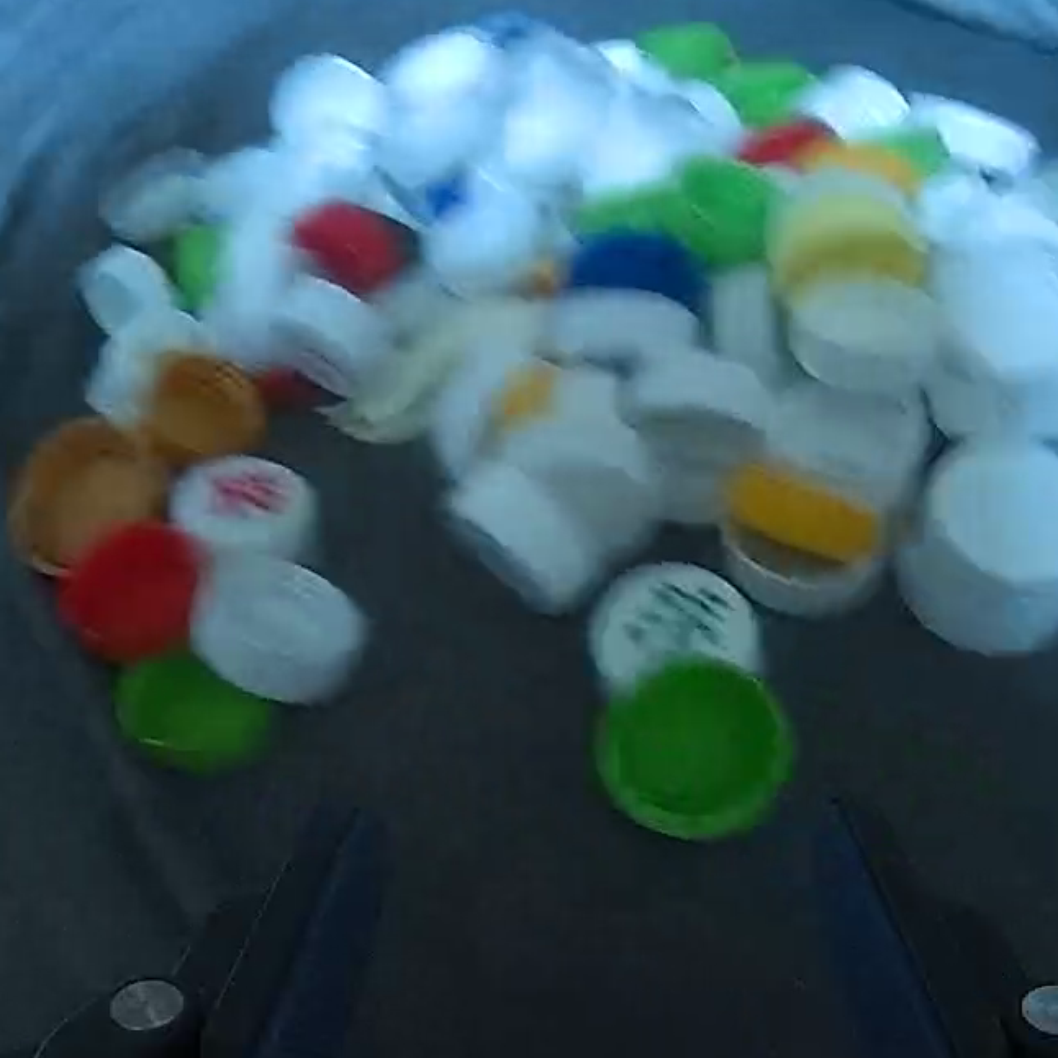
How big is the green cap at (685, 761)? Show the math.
Actual size ≈ 3.0 cm
Endpoints: (623, 809), (772, 697)
Size in the image = √((772 − 623)² + (809 − 697)²) = 186 px
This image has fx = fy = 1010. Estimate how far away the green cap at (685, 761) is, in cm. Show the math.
Depth = focal length × actual size ÷ size in the image = 1010 × 3.0 ÷ 186 = 16.3 cm
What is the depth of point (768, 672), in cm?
18.0
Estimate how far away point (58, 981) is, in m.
0.160
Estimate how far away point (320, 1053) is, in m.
0.082
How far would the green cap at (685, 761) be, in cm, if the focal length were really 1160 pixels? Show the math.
Depth = focal length × actual size ÷ size in the image = 1160 × 3.0 ÷ 186 = 18.7 cm
